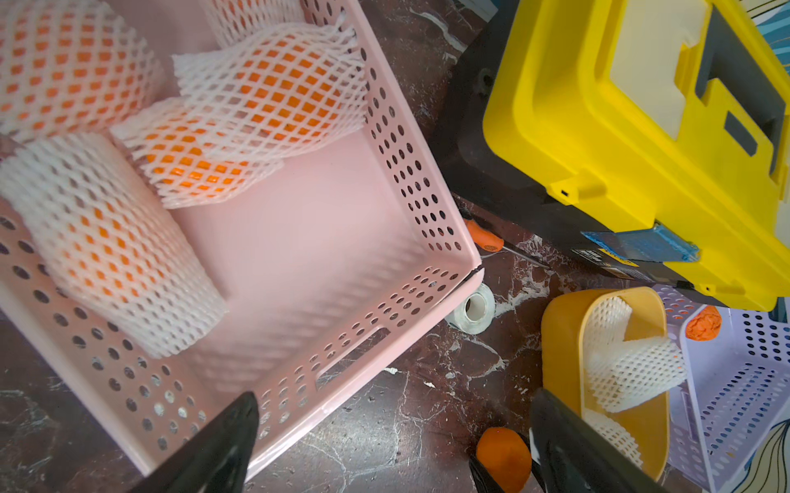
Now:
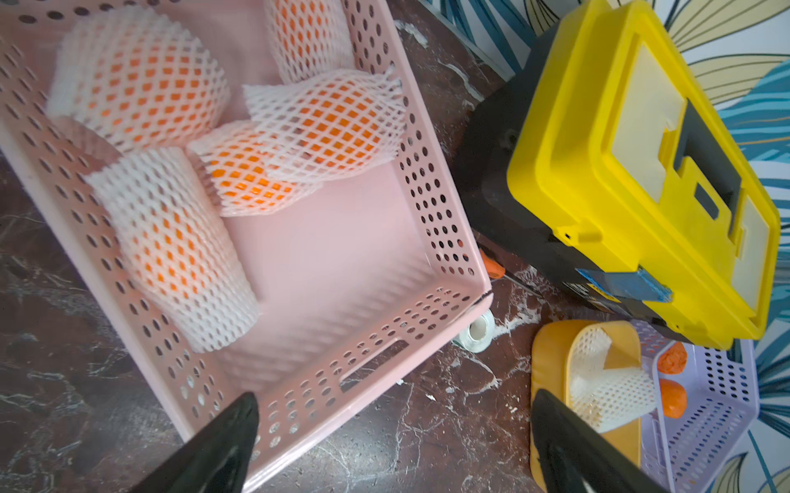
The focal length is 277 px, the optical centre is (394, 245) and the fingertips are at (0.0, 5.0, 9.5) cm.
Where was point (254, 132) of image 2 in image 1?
[185, 108]
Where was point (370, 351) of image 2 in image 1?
[350, 343]
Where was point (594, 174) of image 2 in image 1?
[588, 109]
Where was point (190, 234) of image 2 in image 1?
[118, 230]
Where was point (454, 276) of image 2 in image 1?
[442, 253]
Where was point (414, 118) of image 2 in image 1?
[375, 74]
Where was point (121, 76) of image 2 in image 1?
[4, 52]
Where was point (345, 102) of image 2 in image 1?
[285, 60]
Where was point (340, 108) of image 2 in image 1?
[279, 68]
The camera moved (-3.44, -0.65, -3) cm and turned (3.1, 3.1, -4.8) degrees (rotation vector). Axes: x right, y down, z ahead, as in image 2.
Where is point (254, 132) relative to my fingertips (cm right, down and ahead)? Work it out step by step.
Match in image 1: (185, 108)
Lens distortion: small
Without the rotation = (185, 108) rotated by (-3.1, -3.1, 4.8) degrees = (179, 103)
Parallax in x = 179 - 254 = -75 px
Pixels from centre = 179 - 394 = -215 px
Depth = (focal length * move right - pixels from centre * move ahead) / parallax = (277 * (-3.44) - (-215) * (-3)) / (-75) = (-952.88 - 645) / (-75) = -1597.88 / (-75) = 21.3 cm
Right of the camera ~ -10.7 cm
Down from the camera ~ -8.2 cm
Offset = (right, down, depth) - fingertips = (-10.7, -8.2, 21.3) - (0.0, 5.0, 9.5) = (-10.7, -13.2, 11.8) cm
Between the fingers? no
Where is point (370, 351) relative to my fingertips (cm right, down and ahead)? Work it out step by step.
Match in image 1: (350, 343)
Lens distortion: small
Without the rotation = (350, 343) rotated by (-3.1, -3.1, 4.8) degrees = (324, 357)
Parallax in x = 324 - 370 = -46 px
Pixels from centre = 324 - 394 = -70 px
Depth = (focal length * move right - pixels from centre * move ahead) / parallax = (277 * (-3.44) - (-70) * (-3)) / (-46) = (-952.88 - 210) / (-46) = -1162.88 / (-46) = 25.3 cm
Right of the camera ~ -2.2 cm
Down from the camera ~ 9.0 cm
Offset = (right, down, depth) - fingertips = (-2.2, 9.0, 25.3) - (0.0, 5.0, 9.5) = (-2.2, 4.0, 15.8) cm
Between the fingers? no
